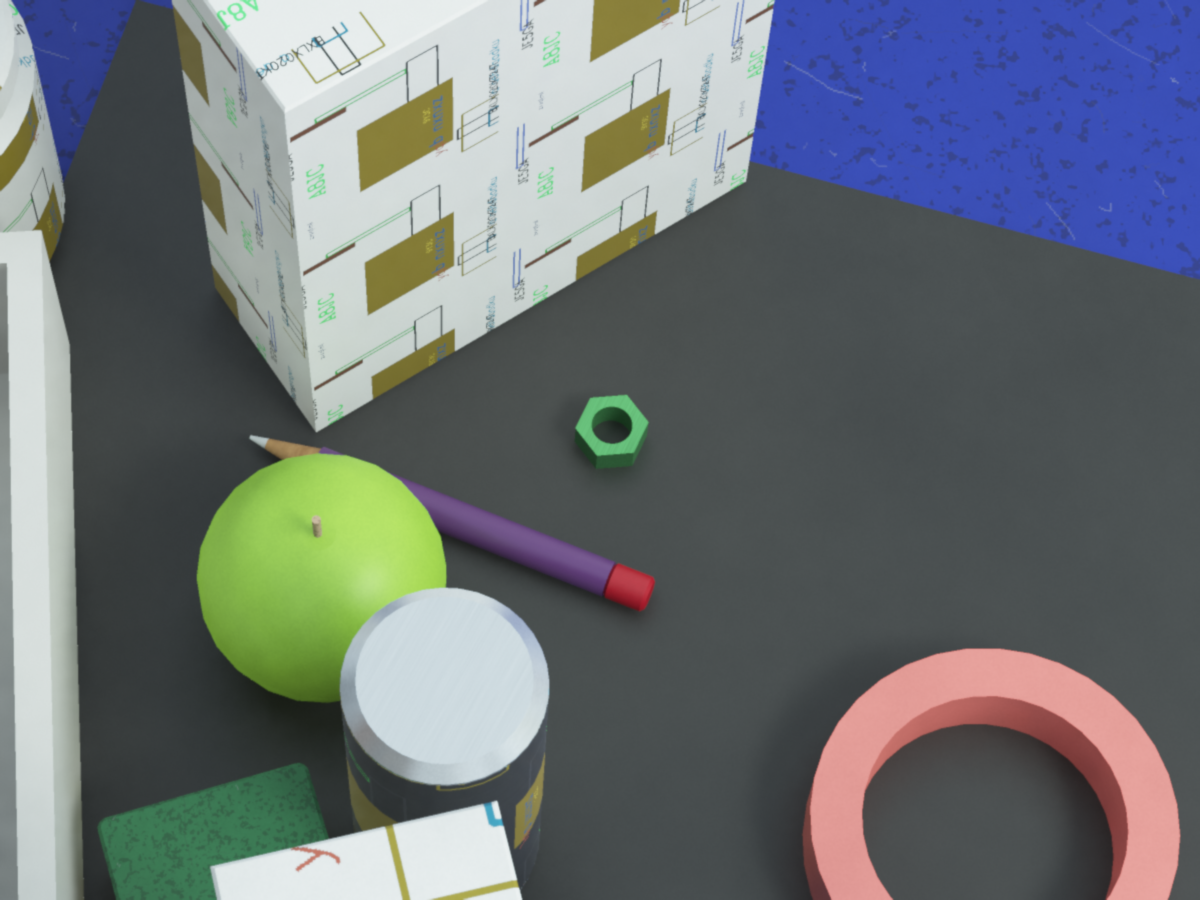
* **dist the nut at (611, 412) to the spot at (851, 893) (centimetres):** 17.1
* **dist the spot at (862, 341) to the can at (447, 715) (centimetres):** 25.1
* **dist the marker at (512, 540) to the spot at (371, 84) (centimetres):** 18.6
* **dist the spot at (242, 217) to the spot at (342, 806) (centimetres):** 17.3
